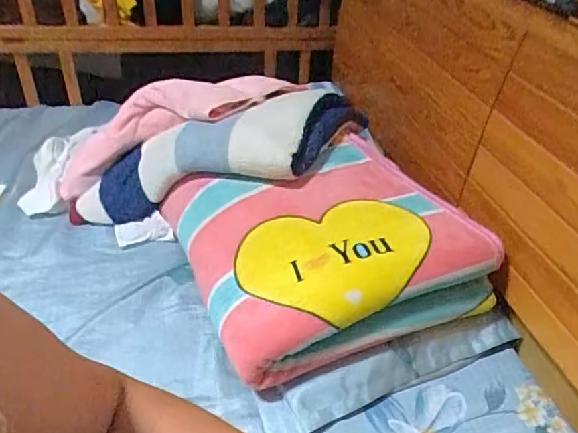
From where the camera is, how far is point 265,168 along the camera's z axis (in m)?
0.849

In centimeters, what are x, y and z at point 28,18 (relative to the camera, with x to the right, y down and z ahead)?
(-60.0, -45.6, 129.0)

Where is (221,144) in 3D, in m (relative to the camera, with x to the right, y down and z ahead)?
(-0.113, -0.121, 0.900)

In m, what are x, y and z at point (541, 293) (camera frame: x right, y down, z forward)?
(0.369, 0.112, 0.721)

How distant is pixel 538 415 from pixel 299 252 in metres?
0.402

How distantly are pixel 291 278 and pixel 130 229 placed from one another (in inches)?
16.35

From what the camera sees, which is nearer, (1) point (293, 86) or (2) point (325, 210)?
(2) point (325, 210)

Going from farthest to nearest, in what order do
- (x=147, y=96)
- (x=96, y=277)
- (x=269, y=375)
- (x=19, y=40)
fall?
(x=19, y=40) > (x=147, y=96) > (x=96, y=277) > (x=269, y=375)

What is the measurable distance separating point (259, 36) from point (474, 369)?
1019 mm

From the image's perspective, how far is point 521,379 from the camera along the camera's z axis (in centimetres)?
72.8

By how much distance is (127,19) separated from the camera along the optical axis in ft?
4.400

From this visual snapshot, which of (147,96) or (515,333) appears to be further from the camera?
(147,96)

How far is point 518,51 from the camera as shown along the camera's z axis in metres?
0.736

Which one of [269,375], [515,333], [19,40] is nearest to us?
[269,375]

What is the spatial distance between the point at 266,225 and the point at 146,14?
78.5 centimetres

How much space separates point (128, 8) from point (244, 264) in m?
0.869

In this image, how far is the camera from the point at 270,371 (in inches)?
25.43

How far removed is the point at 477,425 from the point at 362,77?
114.1 centimetres

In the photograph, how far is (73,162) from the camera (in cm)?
110.5

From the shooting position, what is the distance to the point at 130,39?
134.2cm

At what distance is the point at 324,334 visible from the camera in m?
0.639

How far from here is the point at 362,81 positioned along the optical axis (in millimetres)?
1609

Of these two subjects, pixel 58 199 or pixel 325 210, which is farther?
pixel 58 199
